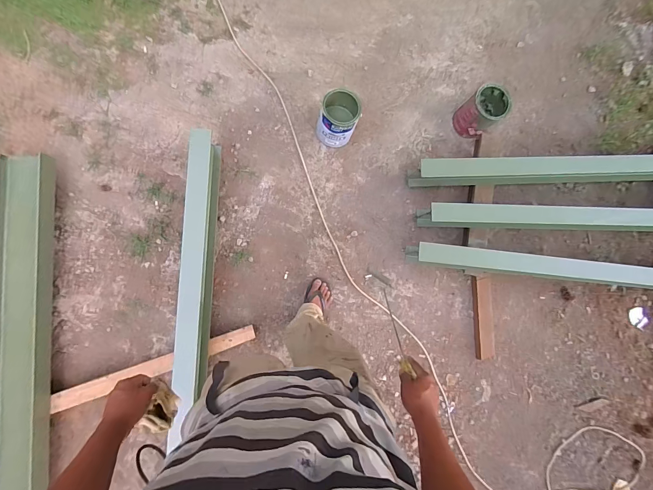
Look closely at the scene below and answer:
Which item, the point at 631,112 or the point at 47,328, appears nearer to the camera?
the point at 47,328

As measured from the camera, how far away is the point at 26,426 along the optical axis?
110.0 centimetres

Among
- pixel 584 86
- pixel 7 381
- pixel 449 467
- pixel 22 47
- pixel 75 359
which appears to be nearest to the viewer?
pixel 449 467

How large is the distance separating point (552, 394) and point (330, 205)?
4.444 feet

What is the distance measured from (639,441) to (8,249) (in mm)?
2856

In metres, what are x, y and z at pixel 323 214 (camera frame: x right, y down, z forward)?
(-0.014, -0.134, 1.410)

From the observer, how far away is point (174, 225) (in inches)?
53.26

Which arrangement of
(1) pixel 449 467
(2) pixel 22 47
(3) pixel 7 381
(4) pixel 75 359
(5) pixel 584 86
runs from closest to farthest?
(1) pixel 449 467
(3) pixel 7 381
(4) pixel 75 359
(2) pixel 22 47
(5) pixel 584 86

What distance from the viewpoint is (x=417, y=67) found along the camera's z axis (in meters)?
1.553

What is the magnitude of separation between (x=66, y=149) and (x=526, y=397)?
2.305 m

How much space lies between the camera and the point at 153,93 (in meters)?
1.425

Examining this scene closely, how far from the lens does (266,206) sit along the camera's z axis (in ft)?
4.597

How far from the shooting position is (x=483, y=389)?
1.441 meters

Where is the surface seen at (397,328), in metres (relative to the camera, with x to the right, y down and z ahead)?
(0.312, 0.367, 1.404)

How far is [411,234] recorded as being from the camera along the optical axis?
1.451 m

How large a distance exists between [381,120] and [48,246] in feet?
4.835

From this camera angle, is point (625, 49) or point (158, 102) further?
point (625, 49)

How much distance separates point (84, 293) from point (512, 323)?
6.058 ft

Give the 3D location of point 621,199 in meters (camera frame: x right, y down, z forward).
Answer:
(1.451, -0.221, 1.572)

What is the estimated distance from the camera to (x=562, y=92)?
161.9cm

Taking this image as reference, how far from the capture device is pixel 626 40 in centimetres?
171.0

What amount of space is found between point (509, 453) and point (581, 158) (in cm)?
142.7

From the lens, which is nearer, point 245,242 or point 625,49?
point 245,242
